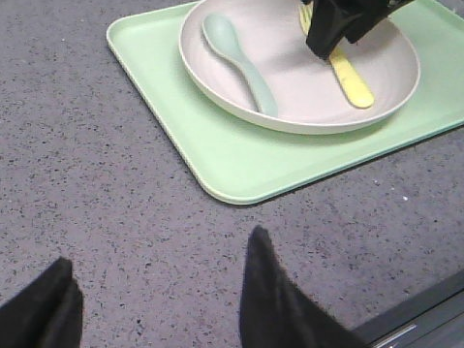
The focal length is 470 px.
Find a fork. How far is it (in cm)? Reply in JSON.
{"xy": [357, 92], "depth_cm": 43.6}
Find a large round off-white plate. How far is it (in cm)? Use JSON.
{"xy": [262, 10], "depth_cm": 51.8}
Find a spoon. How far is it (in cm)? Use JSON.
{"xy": [218, 28], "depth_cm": 47.6}
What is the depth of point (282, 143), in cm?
40.4
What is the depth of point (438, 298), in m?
0.32
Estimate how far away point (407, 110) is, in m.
0.44
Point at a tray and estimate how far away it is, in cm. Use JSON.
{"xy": [245, 164], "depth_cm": 38.8}
